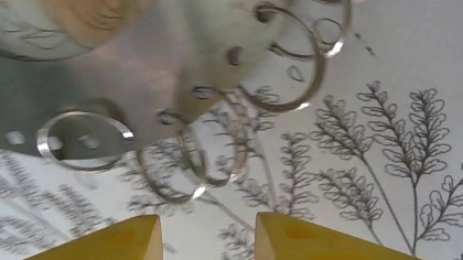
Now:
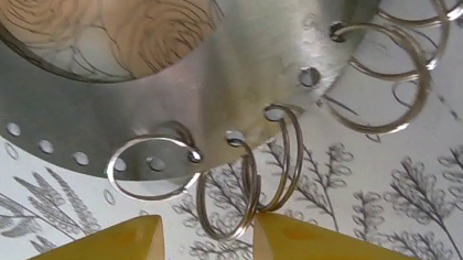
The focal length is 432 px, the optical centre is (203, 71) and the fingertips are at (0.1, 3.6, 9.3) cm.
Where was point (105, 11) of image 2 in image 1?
out of view
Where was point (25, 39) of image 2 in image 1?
out of view
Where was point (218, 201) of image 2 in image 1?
[154, 151]
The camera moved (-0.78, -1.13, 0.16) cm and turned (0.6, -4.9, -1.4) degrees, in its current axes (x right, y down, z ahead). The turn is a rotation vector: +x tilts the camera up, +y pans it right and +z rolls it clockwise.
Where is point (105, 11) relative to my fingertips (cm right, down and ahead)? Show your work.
In image 1: out of view, so can't triangulate
Estimated depth ≈ 10.8 cm
Right of the camera = (x - centre x) × depth / focal length = (105 - 203) × 10.8 / 432 = -2.5 cm
Down from the camera = (y - centre y) × depth / focal length = (11 - 71) × 10.8 / 432 = -1.5 cm
From the fingertips = (right, down, depth) - fingertips = (-2.5, -1.5, 10.8) - (0.1, 3.6, 9.3) = (-2.6, -5.1, 1.5) cm
Between the fingers? no
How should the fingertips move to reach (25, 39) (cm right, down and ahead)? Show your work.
In image 1: out of view, so can't triangulate
Estimated depth ≈ 11.8 cm
Right of the camera = (x - centre x) × depth / focal length = (25 - 203) × 11.8 / 432 = -4.9 cm
Down from the camera = (y - centre y) × depth / focal length = (39 - 71) × 11.8 / 432 = -0.9 cm
From the fingertips = (right, down, depth) - fingertips = (-4.9, -0.9, 11.8) - (0.1, 3.6, 9.3) = (-5.0, -4.5, 2.5) cm
Between the fingers? no
